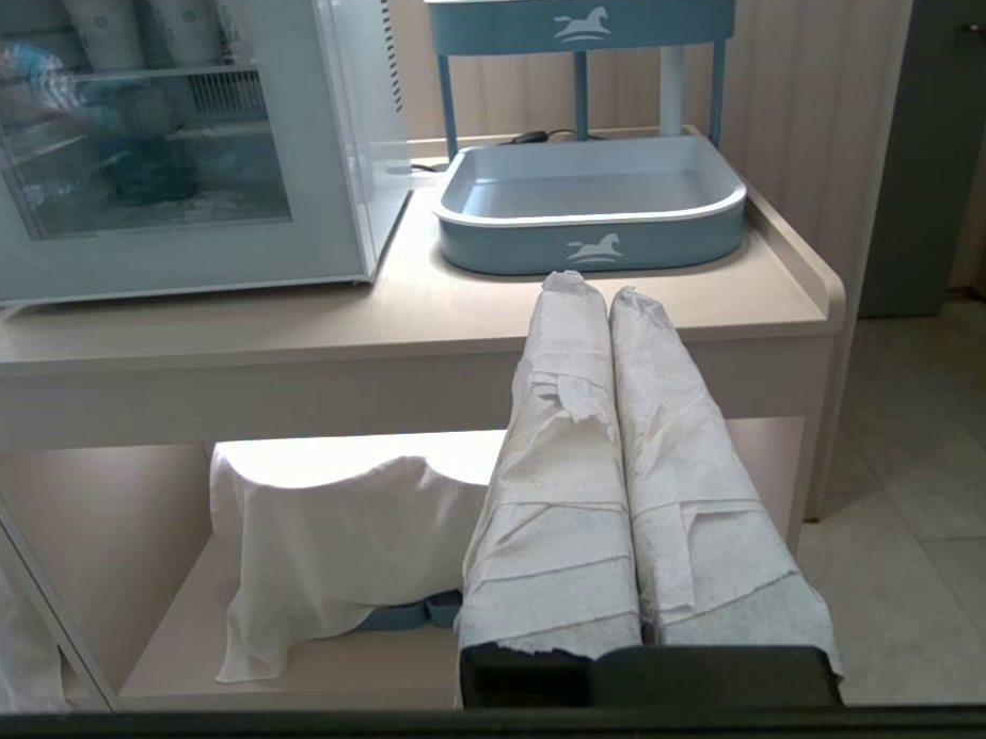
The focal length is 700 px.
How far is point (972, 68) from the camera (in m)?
2.034
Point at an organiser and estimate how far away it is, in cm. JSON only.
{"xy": [588, 220], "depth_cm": 68.5}
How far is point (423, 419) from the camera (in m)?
0.651
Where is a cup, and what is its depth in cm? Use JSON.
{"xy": [104, 26], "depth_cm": 57.8}
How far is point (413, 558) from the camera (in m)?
0.869
